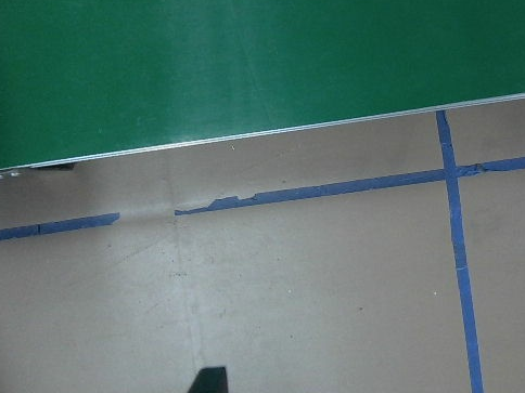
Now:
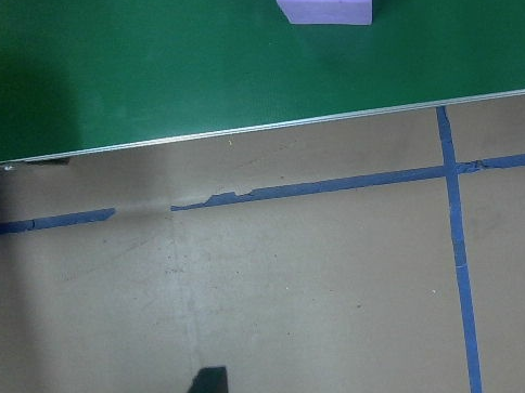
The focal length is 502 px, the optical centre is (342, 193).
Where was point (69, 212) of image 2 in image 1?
[74, 217]
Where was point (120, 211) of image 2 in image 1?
[125, 216]
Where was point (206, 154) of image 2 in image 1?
[209, 159]
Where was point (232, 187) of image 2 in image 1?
[235, 192]
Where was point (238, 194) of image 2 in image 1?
[240, 198]
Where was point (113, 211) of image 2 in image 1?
[117, 216]
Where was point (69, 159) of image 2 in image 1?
[75, 165]
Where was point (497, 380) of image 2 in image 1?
[498, 381]
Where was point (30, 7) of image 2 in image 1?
[35, 15]
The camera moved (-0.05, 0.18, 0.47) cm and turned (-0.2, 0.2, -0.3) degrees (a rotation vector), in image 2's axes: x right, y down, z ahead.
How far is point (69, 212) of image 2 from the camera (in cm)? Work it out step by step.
In image 1: (74, 217)
Lens distortion: small
Corrected for the turn = (74, 217) rotated by (0.2, -0.2, 0.3) degrees = (72, 214)
Disparity in x = 72 - 69 = 3 px, too small to triangulate
Estimated depth ~ 45.9 cm
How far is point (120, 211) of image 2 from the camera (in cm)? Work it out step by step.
In image 1: (125, 216)
Lens distortion: small
Corrected for the turn = (125, 216) rotated by (0.2, -0.2, 0.3) degrees = (123, 213)
Disparity in x = 123 - 120 = 3 px, too small to triangulate
Estimated depth ~ 45.6 cm
